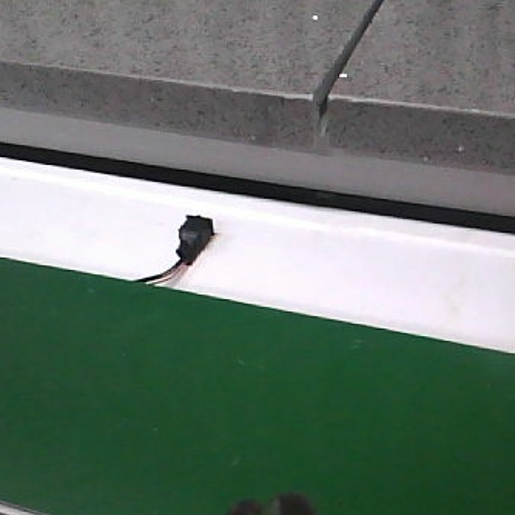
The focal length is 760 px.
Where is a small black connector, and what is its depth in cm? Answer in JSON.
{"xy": [198, 228], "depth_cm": 55.5}
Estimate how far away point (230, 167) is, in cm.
58.9
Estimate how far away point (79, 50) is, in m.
0.577
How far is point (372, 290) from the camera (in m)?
0.513
